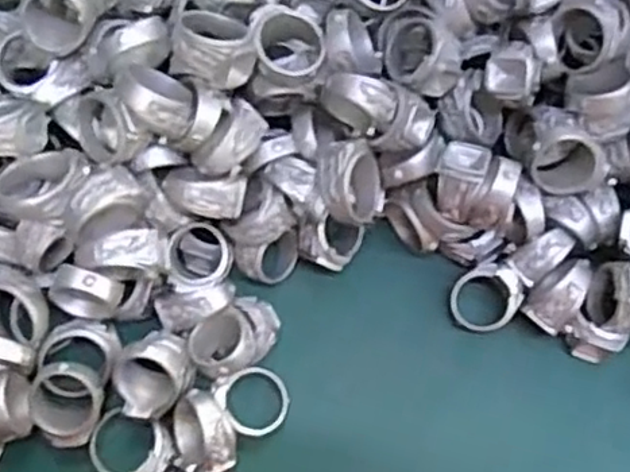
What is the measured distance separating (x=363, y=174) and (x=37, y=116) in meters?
0.109

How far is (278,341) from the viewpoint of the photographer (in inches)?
11.50

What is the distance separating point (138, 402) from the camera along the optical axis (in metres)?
0.268

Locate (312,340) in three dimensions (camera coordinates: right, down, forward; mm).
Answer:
(-1, 37, 294)

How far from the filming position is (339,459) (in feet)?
0.930

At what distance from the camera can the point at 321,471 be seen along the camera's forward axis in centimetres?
28.2

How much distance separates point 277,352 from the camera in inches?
11.46

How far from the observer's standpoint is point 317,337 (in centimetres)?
29.4

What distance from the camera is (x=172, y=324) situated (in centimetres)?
27.9

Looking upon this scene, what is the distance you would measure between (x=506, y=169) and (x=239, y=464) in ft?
0.432

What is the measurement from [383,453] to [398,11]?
0.503 ft

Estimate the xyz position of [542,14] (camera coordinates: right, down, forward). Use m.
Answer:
(0.077, -0.075, 0.282)

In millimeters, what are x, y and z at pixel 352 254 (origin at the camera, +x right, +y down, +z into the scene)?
(13, 6, 292)

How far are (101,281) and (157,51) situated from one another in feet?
0.260

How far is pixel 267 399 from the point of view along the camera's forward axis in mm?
281

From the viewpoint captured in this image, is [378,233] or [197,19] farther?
[378,233]

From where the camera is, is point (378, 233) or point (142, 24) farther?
point (378, 233)

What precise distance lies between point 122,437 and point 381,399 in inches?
3.60

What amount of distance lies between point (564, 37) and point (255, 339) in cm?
15.1

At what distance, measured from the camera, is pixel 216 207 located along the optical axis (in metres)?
0.267
